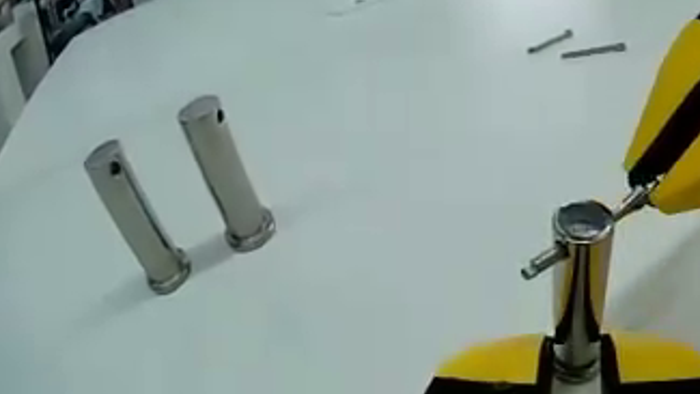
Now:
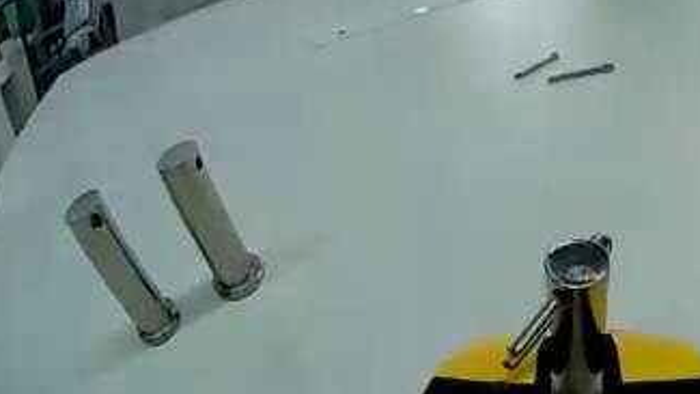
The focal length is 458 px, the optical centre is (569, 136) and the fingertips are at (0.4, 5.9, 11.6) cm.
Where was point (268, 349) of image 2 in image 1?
[275, 303]
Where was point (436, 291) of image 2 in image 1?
[441, 252]
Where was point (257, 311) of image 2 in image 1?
[267, 263]
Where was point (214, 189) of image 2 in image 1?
[232, 143]
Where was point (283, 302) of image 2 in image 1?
[293, 256]
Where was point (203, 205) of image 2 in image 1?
[221, 158]
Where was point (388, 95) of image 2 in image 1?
[402, 64]
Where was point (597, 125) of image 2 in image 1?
[606, 102]
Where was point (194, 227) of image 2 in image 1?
[211, 178]
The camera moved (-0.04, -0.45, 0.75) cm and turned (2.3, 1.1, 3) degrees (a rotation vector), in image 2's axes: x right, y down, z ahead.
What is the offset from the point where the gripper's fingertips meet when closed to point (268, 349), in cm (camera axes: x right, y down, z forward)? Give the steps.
In image 1: (275, 303)
Lens distortion: too large to triangulate
Depth ~ 12.7 cm
Right of the camera ~ -11.0 cm
Down from the camera ~ 7.8 cm
Offset = (right, down, depth) - fingertips = (-11.0, 7.8, 12.7) - (0.4, 5.9, 11.6) = (-11.4, 1.9, 1.1) cm
Between the fingers? no
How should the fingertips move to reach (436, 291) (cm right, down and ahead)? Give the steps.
In image 1: (441, 252)
Lens distortion: too large to triangulate
Depth ~ 16.0 cm
Right of the camera ~ -5.0 cm
Down from the camera ~ 5.8 cm
Offset = (right, down, depth) - fingertips = (-5.0, 5.8, 16.0) - (0.4, 5.9, 11.6) = (-5.4, -0.1, 4.4) cm
Between the fingers? no
